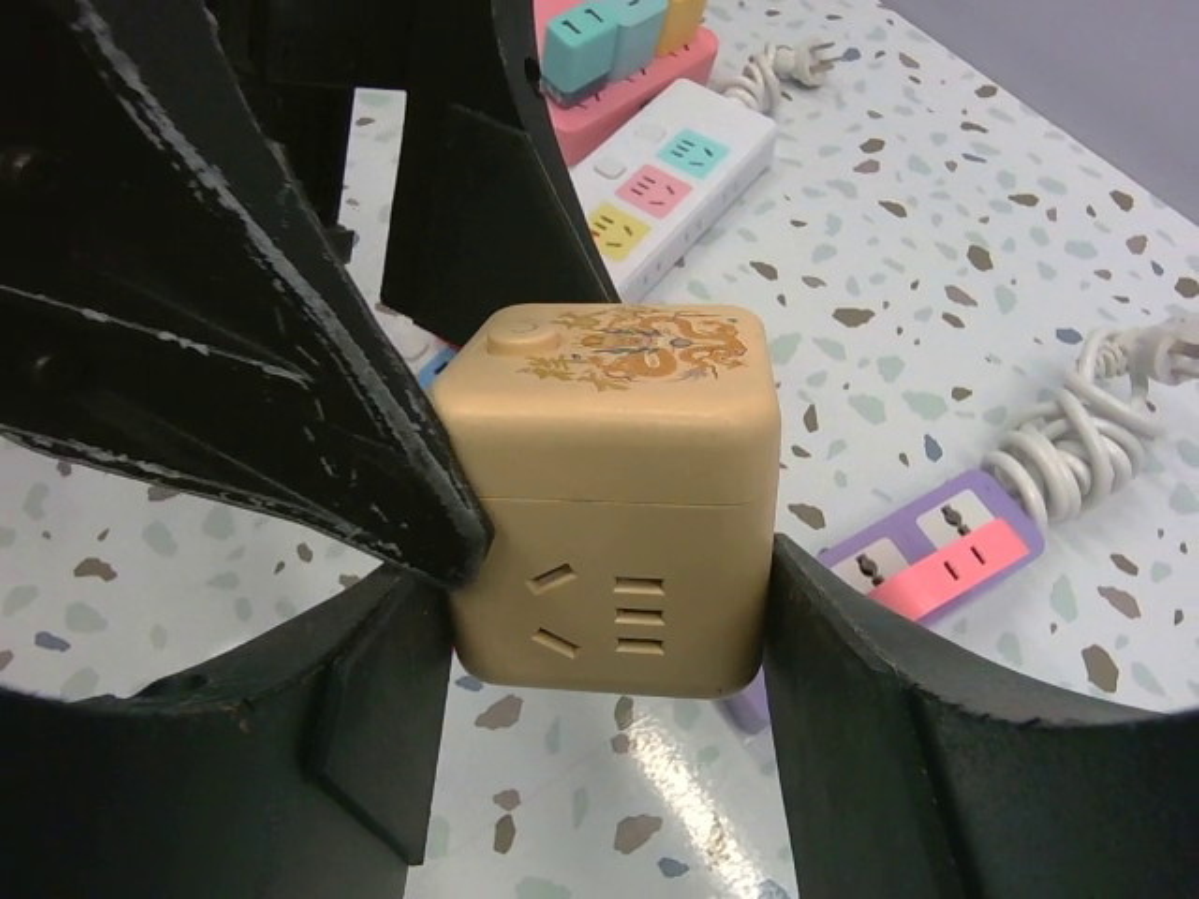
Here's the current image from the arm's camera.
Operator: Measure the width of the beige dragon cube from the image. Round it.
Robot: 4 cm
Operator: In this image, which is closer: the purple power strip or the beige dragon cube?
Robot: The beige dragon cube
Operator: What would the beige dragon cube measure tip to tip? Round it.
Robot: 7 cm
